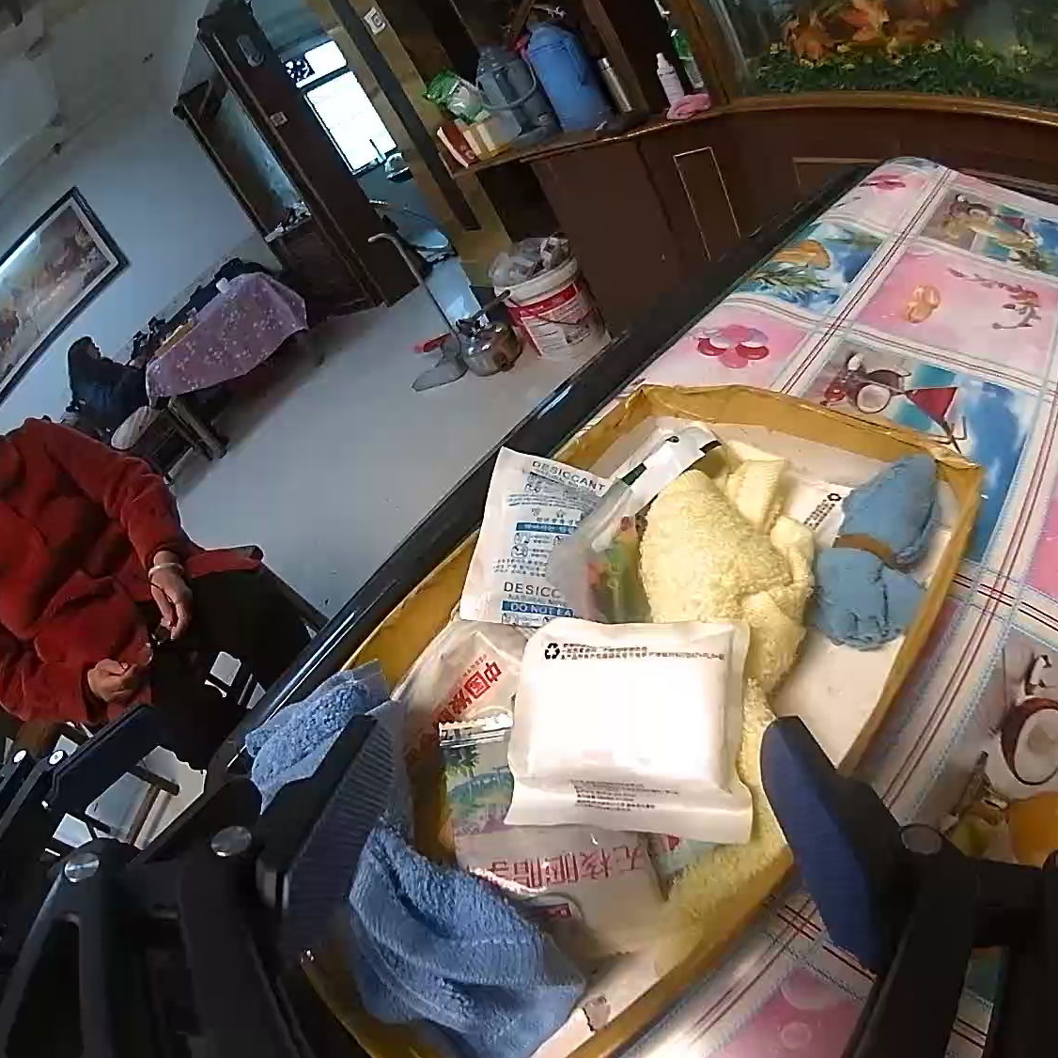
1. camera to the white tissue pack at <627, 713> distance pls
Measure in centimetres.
17.1
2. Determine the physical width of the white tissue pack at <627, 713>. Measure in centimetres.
7.1
